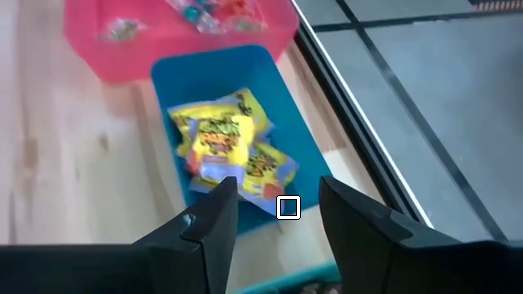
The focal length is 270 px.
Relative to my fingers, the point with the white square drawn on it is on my right.
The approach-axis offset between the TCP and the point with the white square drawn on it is 14.2cm.
